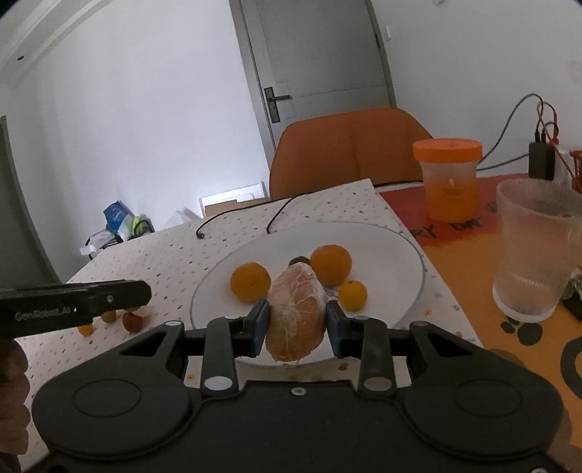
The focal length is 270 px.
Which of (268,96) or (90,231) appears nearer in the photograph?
(268,96)

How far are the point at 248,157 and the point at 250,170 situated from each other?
89mm

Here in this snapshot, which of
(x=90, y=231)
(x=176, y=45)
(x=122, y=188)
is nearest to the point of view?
(x=176, y=45)

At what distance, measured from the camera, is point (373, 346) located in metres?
0.076

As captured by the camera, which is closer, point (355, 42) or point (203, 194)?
point (355, 42)

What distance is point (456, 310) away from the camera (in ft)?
0.638

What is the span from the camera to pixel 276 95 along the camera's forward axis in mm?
1504

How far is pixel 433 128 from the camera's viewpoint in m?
1.136

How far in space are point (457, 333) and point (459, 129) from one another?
105.3 centimetres

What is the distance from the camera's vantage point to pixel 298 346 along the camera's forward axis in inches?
4.56

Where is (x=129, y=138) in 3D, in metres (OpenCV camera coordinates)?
(-1.233, -0.741, 1.588)

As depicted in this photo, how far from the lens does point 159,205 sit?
1815 millimetres

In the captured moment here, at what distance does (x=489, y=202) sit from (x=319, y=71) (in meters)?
1.465

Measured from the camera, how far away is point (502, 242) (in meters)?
0.167

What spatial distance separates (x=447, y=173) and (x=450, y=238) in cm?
8.4

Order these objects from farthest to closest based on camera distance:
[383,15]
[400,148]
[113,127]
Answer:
1. [113,127]
2. [383,15]
3. [400,148]

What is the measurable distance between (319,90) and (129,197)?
157.2 centimetres

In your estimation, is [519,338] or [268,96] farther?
[268,96]

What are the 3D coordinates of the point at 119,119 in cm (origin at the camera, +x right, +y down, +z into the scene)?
(-131.3, -88.6, 151.6)

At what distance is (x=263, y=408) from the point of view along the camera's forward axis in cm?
4.9

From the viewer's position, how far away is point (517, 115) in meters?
0.540

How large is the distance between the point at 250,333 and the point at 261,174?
5.661 ft

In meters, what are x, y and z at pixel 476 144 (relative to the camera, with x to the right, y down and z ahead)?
(0.234, -0.127, 0.288)
